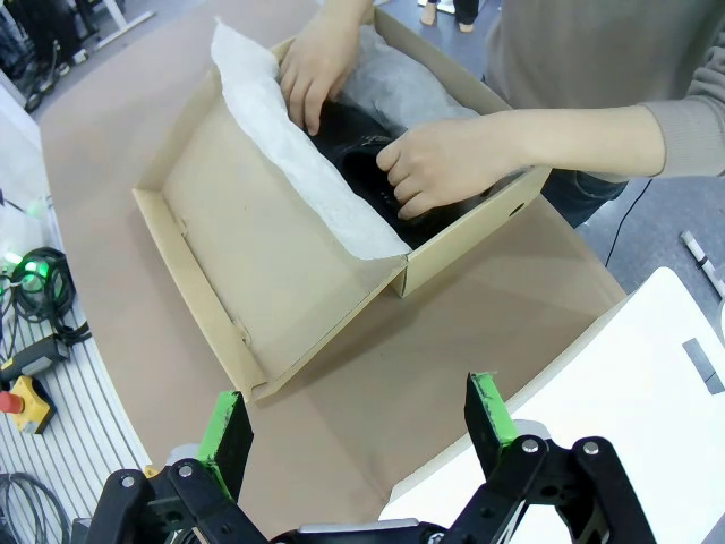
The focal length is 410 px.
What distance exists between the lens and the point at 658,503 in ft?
1.132

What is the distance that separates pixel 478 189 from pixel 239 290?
28.2 cm

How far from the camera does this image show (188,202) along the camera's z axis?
19.67 inches

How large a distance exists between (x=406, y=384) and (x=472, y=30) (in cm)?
217.8

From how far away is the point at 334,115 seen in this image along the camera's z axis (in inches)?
18.95

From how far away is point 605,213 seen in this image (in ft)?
4.739

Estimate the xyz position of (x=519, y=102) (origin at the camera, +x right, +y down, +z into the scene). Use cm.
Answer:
(24.4, -27.9, 56.9)

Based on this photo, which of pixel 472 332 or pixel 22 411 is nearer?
pixel 472 332

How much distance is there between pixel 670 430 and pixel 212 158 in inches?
25.81

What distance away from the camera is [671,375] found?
1.267ft

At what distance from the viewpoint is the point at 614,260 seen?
1.388 m

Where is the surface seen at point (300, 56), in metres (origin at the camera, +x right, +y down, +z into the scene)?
(-0.074, -0.264, 0.428)

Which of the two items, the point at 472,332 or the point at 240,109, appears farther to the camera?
the point at 472,332

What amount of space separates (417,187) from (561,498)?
31.5 cm

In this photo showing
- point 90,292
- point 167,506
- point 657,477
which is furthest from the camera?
point 90,292

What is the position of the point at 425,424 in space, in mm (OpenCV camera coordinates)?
(66, 154, 417)

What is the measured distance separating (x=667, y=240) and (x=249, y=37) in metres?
1.701

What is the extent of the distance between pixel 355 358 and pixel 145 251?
31.9cm

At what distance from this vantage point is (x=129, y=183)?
543mm

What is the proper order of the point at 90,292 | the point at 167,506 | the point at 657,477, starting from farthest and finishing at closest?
the point at 90,292, the point at 657,477, the point at 167,506

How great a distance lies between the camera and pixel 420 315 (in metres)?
0.456

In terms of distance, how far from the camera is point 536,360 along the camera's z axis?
432 millimetres
